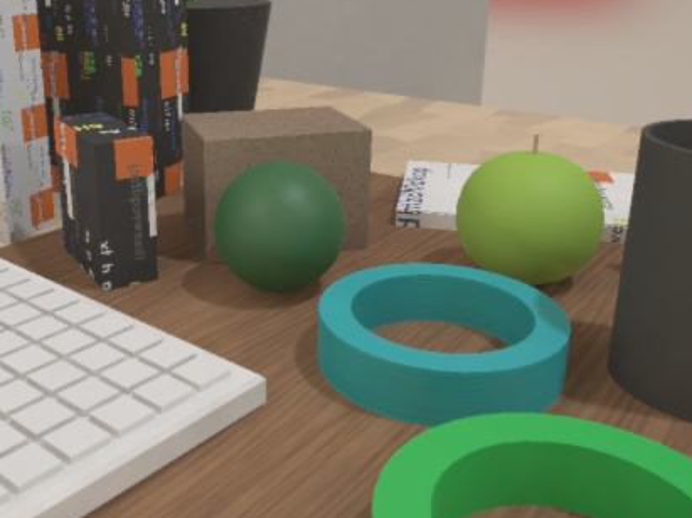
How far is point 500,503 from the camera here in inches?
10.55

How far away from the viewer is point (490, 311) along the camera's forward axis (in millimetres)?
377

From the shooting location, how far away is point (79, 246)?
42.8 cm

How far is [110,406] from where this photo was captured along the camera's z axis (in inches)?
10.97

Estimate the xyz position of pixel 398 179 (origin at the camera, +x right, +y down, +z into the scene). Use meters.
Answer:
(0.039, -0.061, 0.613)

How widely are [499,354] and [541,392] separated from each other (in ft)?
0.072

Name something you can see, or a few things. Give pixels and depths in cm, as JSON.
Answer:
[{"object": "ball", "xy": [280, 226], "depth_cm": 37.4}, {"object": "box", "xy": [106, 199], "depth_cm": 38.9}]

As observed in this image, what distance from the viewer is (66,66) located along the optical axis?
51.7 centimetres

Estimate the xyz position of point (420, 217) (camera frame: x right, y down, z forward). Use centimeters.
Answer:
(4.6, -2.7, 51.0)

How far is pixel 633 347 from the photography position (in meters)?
0.331

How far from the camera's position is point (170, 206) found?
53.7 cm

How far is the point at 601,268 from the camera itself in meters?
0.461
